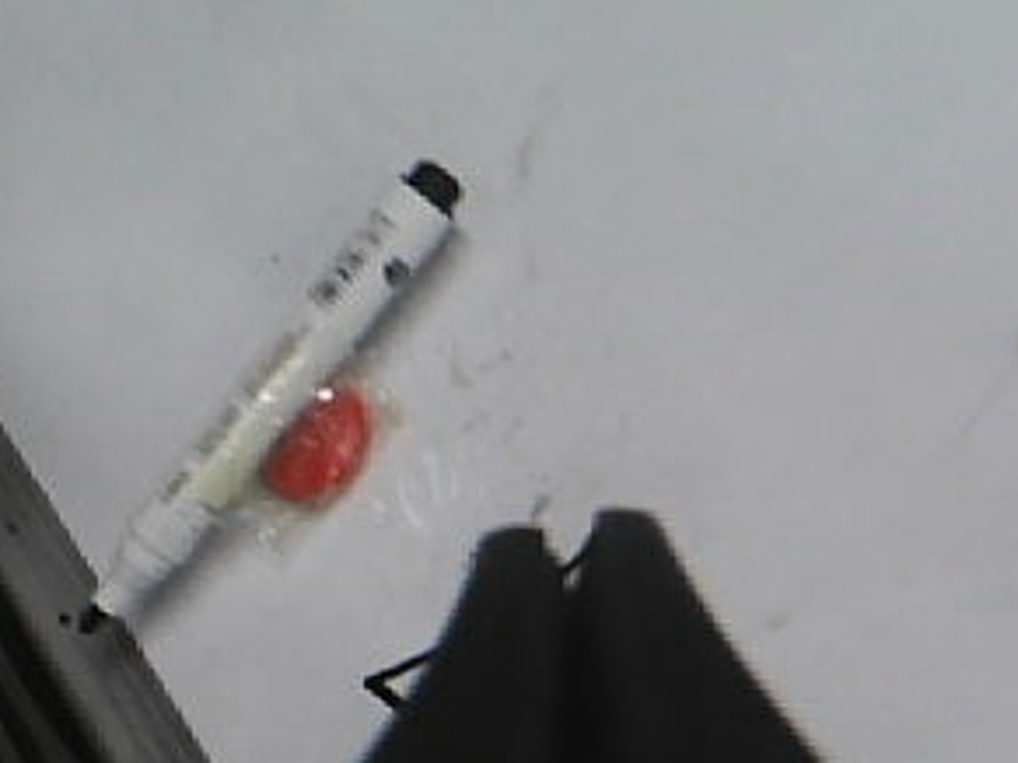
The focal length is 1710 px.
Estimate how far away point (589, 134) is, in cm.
39.9
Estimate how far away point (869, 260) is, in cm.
35.2
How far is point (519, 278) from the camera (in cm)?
39.0
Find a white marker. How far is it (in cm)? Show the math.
Pixel: (411, 222)
Opposite edges: (85, 631), (447, 177)
Size in pixels = sqrt((447 - 85)**2 + (631 - 177)**2) = 581 px
Actual size ~ 13.6 cm
Distance from the camera = focal length * actual size / size in pixels = 1710 * 13.6 / 581 = 40.0 cm
